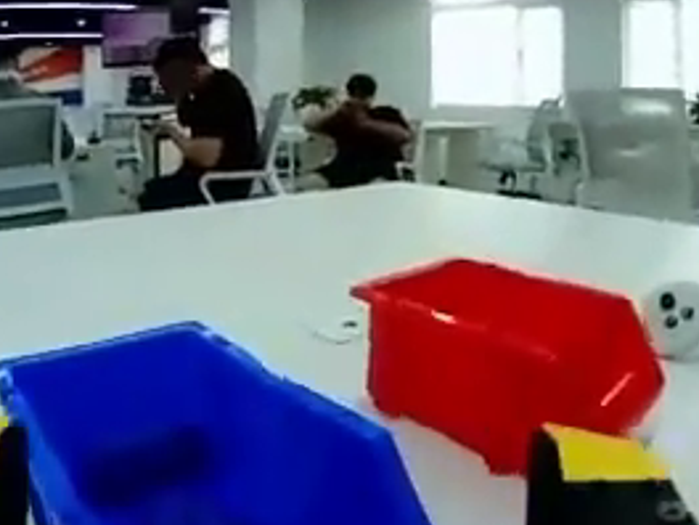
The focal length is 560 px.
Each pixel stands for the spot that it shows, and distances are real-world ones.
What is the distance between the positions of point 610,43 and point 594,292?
488.5 centimetres

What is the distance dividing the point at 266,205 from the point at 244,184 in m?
1.413

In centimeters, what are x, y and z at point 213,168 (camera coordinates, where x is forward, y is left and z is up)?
(229.2, 57.4, 39.3)

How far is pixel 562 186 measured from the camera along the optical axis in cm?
392.7

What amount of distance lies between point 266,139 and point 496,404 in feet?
7.501

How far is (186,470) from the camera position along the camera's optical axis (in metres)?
0.261

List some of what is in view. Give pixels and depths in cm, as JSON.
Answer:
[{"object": "red bin", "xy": [512, 348], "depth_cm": 26.5}, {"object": "blue bin", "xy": [221, 515], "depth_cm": 24.6}]

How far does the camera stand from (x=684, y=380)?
1.189 ft

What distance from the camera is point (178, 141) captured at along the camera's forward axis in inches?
87.82

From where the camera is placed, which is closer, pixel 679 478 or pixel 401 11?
pixel 679 478

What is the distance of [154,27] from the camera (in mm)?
2842

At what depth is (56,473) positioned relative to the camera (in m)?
0.153

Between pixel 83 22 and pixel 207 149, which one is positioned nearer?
pixel 207 149

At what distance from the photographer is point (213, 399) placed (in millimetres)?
266

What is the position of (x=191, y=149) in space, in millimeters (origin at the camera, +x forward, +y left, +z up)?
(2220, 650, 462)

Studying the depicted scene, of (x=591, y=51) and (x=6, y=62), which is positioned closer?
(x=6, y=62)

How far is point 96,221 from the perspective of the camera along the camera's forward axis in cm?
84.1

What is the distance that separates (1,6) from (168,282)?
17.825 ft
